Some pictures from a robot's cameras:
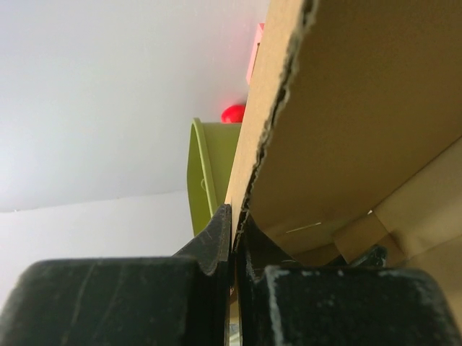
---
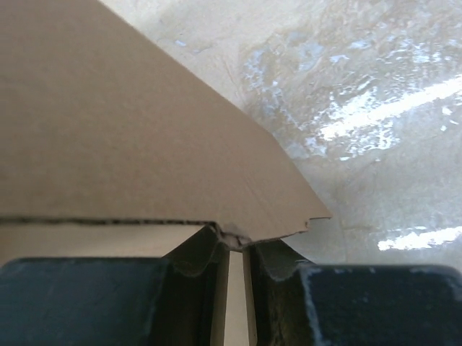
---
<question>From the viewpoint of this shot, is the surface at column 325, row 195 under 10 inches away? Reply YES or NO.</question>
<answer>YES.</answer>
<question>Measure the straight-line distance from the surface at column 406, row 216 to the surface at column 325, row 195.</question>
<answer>1.6 inches.</answer>
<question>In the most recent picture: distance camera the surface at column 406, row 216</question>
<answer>5.6 inches.</answer>
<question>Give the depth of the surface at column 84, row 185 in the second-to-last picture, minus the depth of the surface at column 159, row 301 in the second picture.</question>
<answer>31.9 inches.</answer>
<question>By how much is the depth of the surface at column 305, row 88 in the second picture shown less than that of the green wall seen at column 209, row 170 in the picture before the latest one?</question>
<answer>10.4 inches.</answer>
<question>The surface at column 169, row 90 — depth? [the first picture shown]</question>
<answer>25.1 inches.</answer>
